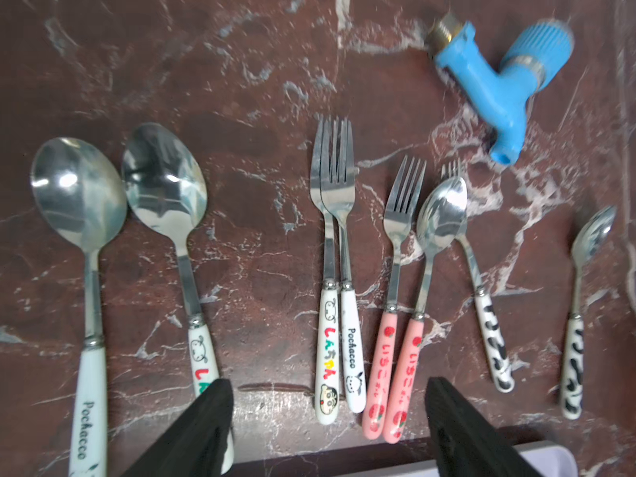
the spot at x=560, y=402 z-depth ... 238 mm
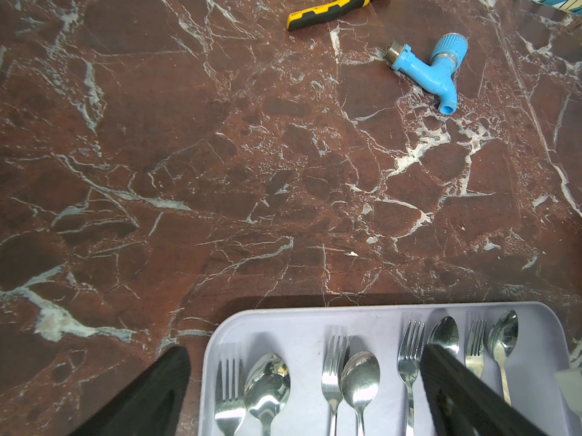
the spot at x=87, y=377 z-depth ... 192 mm
